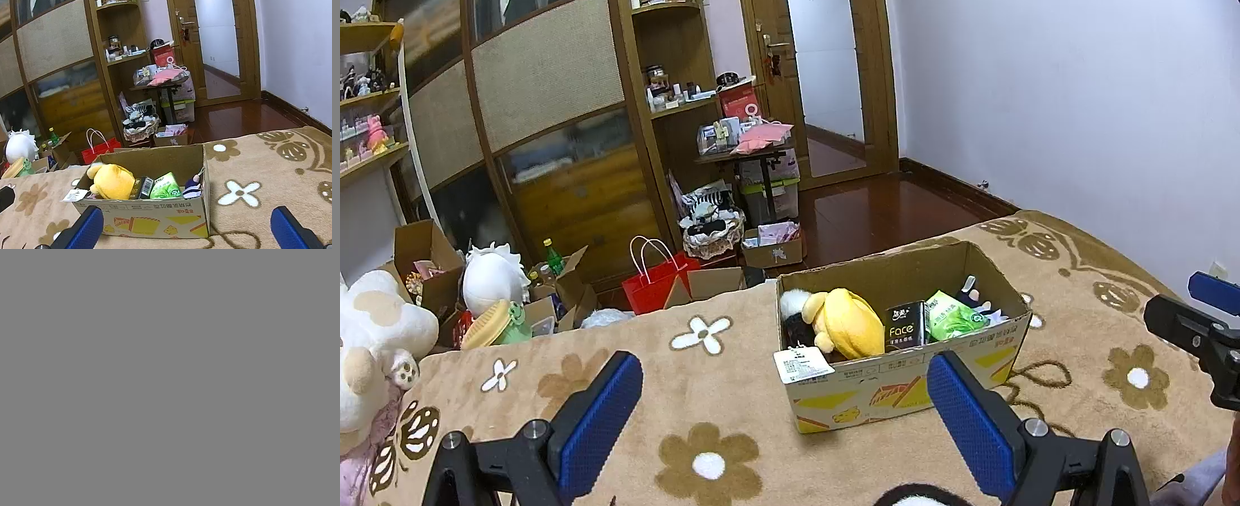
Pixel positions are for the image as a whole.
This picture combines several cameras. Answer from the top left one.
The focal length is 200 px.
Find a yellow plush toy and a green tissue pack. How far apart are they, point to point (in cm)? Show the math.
Yellow plush toy: pixel (113, 179), depth ≈ 34.4 cm
Green tissue pack: pixel (167, 186), depth ≈ 33.3 cm
Difference in the image plane ≈ 10.1 cm
Depth difference = 34.4 - 33.3 = 1.1 cm
Straight-line distance = √(difference in the image plane² + depth difference²) = √(10.1² + 1.1²) = 10.2 cm
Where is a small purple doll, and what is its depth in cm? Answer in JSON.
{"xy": [193, 186], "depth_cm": 35.5}
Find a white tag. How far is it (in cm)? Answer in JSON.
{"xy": [74, 194], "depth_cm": 31.1}
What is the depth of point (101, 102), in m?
1.42
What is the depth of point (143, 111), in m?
1.46
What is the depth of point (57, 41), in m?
1.05
